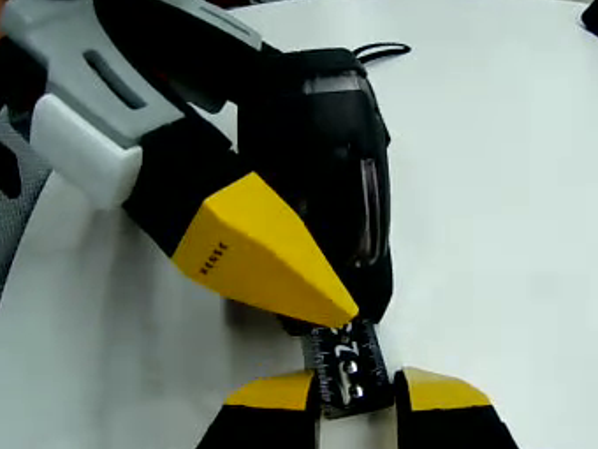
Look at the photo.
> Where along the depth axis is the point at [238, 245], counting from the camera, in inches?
3.2 in
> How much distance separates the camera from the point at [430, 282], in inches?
5.9 in
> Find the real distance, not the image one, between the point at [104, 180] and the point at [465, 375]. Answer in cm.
13.1 cm
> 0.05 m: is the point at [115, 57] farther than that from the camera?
Yep
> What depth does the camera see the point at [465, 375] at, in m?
0.121 m
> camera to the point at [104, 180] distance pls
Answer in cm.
7.4 cm
